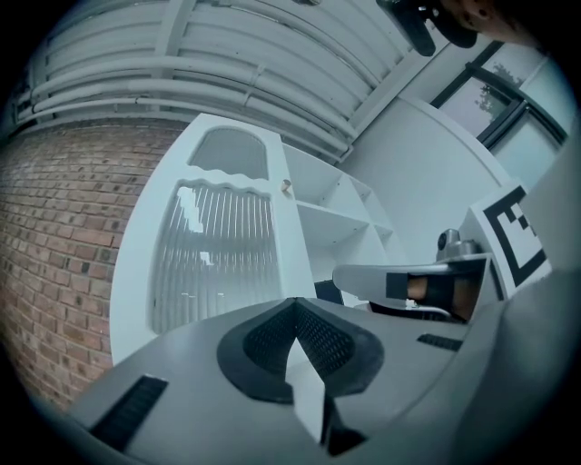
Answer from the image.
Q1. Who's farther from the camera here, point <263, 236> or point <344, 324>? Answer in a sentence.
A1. I'd go with point <263, 236>.

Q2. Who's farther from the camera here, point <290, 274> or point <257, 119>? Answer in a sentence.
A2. I'd go with point <257, 119>.

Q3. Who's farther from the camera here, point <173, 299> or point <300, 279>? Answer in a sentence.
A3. I'd go with point <300, 279>.

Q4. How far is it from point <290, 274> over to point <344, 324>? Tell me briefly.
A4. About 159 mm apart.

